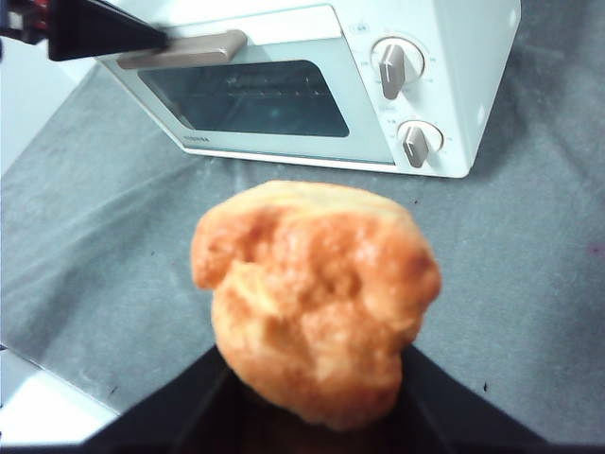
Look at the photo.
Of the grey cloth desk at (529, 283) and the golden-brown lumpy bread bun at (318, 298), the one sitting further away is the grey cloth desk.
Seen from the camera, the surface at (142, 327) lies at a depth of 0.465 m.
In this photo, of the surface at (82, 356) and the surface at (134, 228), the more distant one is the surface at (134, 228).
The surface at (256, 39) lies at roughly 0.326 m from the camera.
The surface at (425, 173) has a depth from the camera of 0.382 m.
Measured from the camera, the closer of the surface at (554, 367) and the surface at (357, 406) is the surface at (357, 406).
